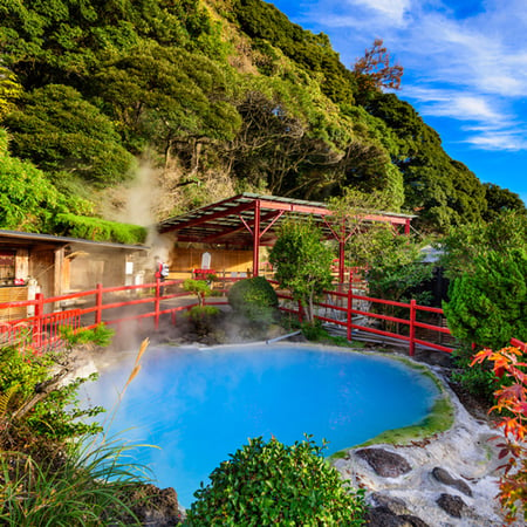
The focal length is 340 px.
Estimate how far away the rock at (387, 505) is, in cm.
269.7
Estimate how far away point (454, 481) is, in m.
3.076
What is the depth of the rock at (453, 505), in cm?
271.7
